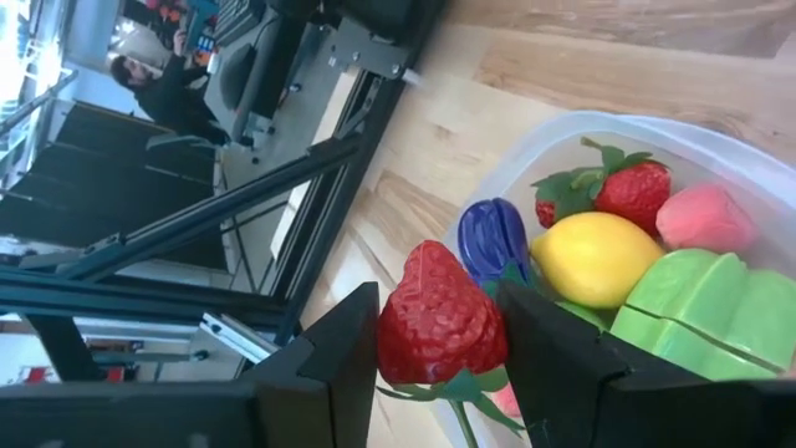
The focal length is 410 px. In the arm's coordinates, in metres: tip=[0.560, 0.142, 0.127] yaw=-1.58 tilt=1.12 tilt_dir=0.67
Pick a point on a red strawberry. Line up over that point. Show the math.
Red strawberry: pixel (440, 331)
Spot straight below the gripper: (438, 295)
Error right in the image: about 0.010 m
Error up in the image: about -0.011 m
Image right, in the arm's axes = (cos(yaw), sin(yaw)) = (cos(-1.58), sin(-1.58)) = (-0.009, -1.000)
Image up, in the arm's axes = (-sin(yaw), cos(yaw)) = (1.000, -0.009)
Move = error right * image right + error up * image up = 0.010 * (-0.009, -1.000) + (-0.011) * (1.000, -0.009) = (-0.011, -0.010) m
Goal = tip + move = (0.560, 0.142) + (-0.011, -0.010) = (0.549, 0.132) m
Length of the move = sqrt((-0.011)^2 + (-0.010)^2) = 0.015 m
Lined up before moving (within 0.02 m)? 0.015 < 0.02, so yes
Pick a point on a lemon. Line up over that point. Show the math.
Lemon: pixel (595, 253)
Spot straight below the gripper: (438, 295)
Error right in the image: about 0.003 m
Error up in the image: about 0.032 m
Image right, in the arm's axes = (cos(yaw), sin(yaw)) = (cos(-1.58), sin(-1.58)) = (-0.009, -1.000)
Image up, in the arm's axes = (-sin(yaw), cos(yaw)) = (1.000, -0.009)
Move = error right * image right + error up * image up = 0.003 * (-0.009, -1.000) + 0.032 * (1.000, -0.009) = (0.032, -0.003) m
Goal = tip + move = (0.560, 0.142) + (0.032, -0.003) = (0.592, 0.139) m
Length of the move = sqrt(0.032^2 + (-0.003)^2) = 0.032 m
Lined up before moving (within 0.02 m)? 0.032 >= 0.02, so no
